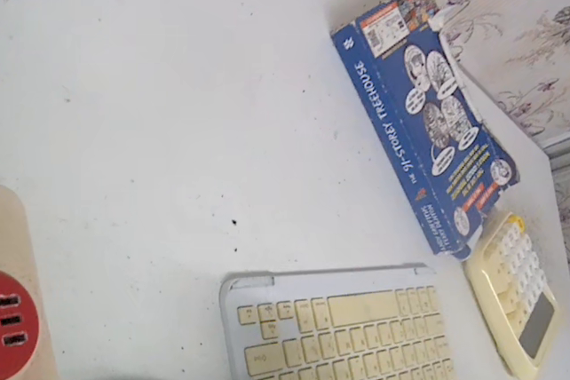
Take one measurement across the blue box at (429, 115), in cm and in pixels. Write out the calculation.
True size ≈ 19.6 cm
Edge pixels: (377, 7), (482, 224)
Apparent size = √((482 - 377)² + (224 - 7)²) = 241 px
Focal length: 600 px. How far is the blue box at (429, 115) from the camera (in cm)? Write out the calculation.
Distance from the camera = focal length × true size / apparent size = 600 × 19.6 / 241 = 48.8 cm
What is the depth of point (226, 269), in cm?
33.7
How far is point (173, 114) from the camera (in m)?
0.338
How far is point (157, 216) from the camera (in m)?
0.312
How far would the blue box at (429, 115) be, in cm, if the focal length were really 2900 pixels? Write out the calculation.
Distance from the camera = focal length × true size / apparent size = 2900 × 19.6 / 241 = 235.9 cm
